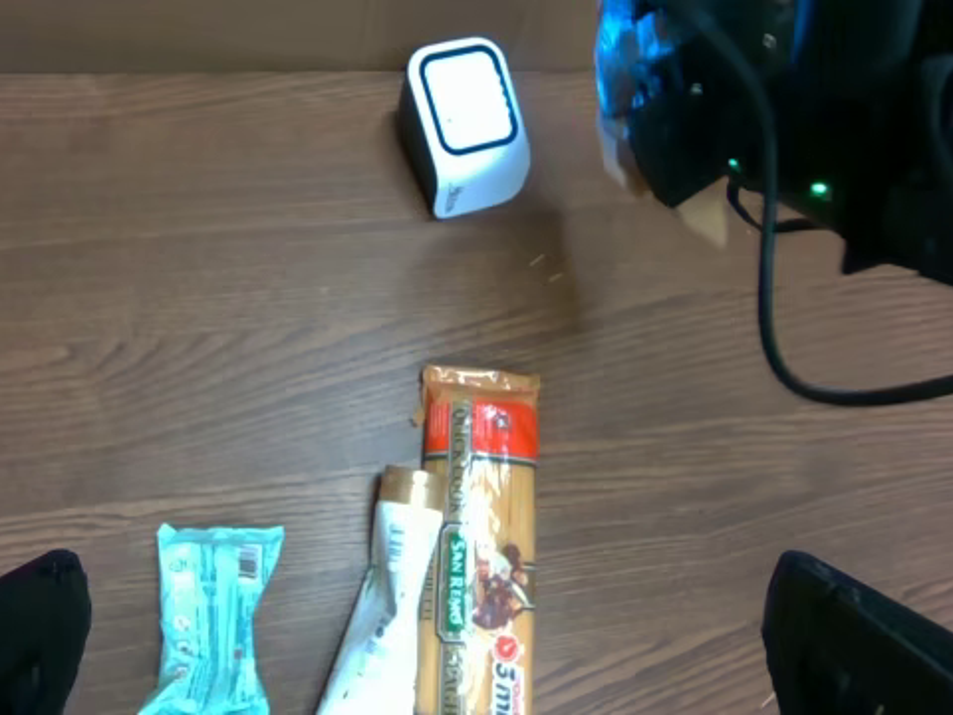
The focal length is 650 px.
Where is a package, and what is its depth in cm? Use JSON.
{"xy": [477, 628], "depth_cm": 44.8}
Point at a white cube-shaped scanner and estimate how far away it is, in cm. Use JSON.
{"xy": [463, 136], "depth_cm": 53.0}
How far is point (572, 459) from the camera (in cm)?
53.4
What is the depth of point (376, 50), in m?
0.604
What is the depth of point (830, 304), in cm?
63.0
